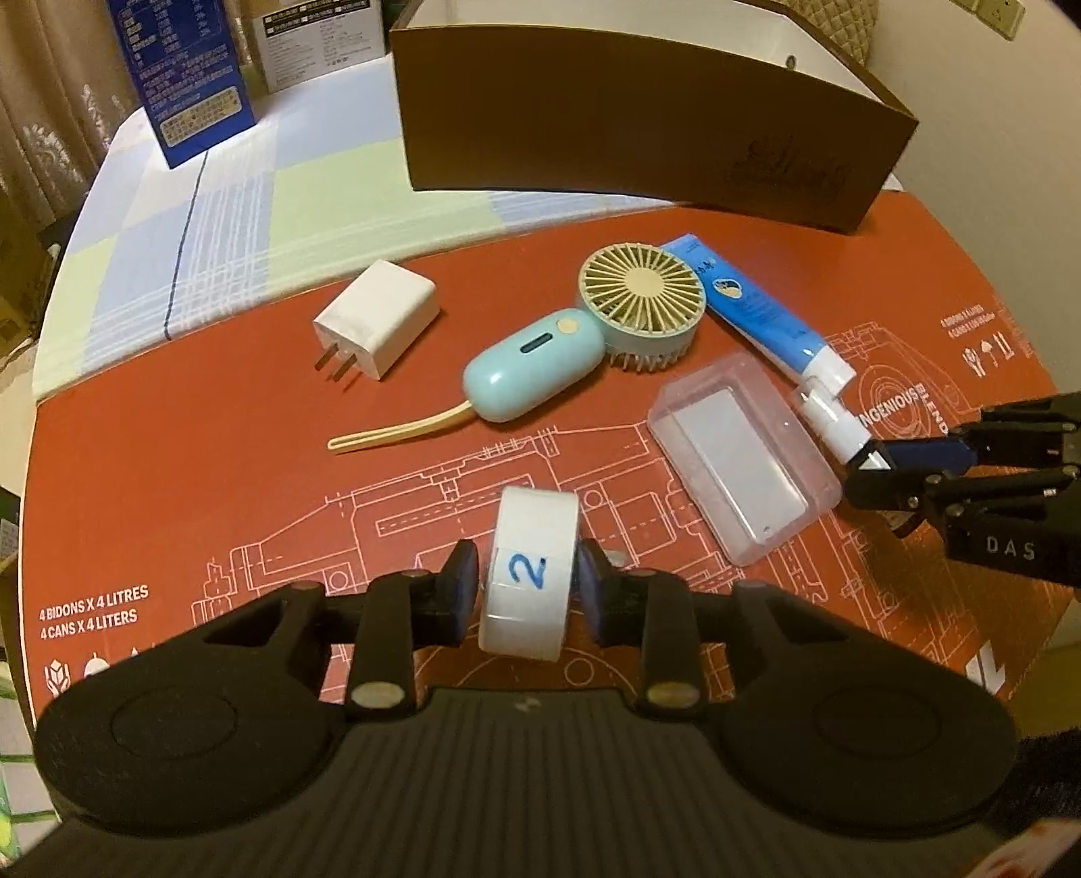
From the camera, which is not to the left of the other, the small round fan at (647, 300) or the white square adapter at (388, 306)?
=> the small round fan
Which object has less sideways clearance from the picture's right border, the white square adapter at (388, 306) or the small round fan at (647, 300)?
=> the small round fan
